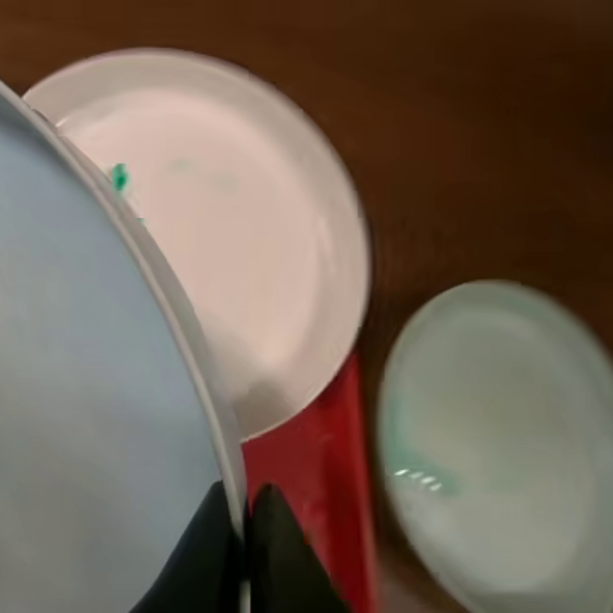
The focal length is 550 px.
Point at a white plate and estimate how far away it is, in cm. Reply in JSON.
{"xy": [239, 193], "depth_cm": 28.8}
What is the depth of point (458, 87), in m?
0.420
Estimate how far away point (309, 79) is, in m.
0.363
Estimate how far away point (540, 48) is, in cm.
48.0
